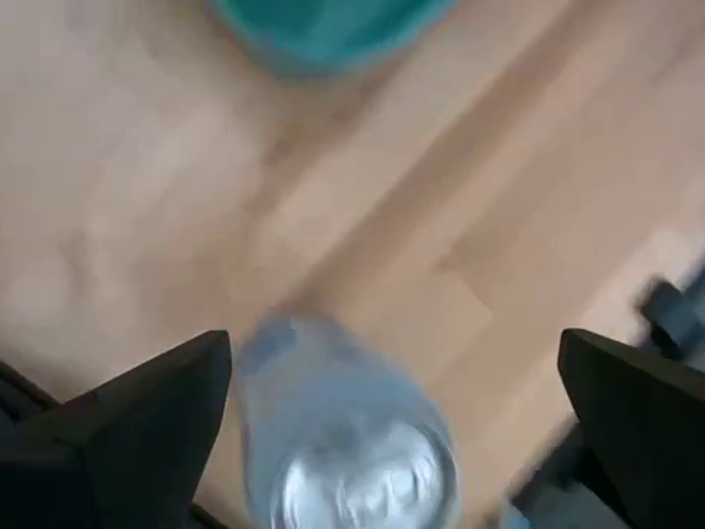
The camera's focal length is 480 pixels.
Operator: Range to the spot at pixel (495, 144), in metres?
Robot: approx. 0.263 metres
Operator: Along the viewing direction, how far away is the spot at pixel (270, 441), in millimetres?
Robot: approx. 136 millimetres
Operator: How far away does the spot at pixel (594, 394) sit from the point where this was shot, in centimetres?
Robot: approx. 9.3 centimetres
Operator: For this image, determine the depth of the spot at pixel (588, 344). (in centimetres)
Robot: approx. 9.5 centimetres
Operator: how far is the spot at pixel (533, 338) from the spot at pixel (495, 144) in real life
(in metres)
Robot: approx. 0.115 metres
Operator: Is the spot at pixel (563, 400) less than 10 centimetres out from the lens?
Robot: no
